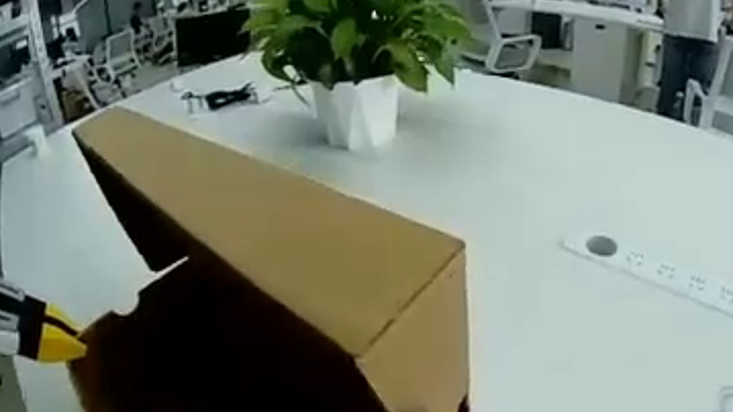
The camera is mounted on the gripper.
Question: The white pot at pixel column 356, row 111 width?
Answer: About 5.2 inches

